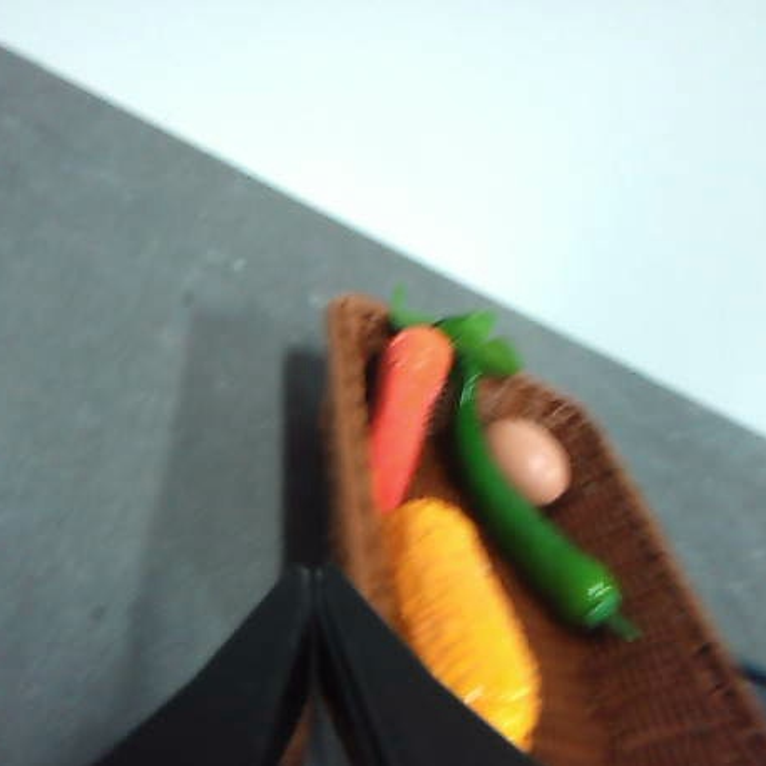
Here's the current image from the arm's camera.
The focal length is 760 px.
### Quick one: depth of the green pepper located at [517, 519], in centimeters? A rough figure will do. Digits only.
40

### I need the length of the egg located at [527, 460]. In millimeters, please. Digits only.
56

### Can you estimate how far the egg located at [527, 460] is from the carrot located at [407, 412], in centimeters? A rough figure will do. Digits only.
10

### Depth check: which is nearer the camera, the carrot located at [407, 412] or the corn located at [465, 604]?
corn

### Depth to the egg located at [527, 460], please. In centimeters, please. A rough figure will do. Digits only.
44

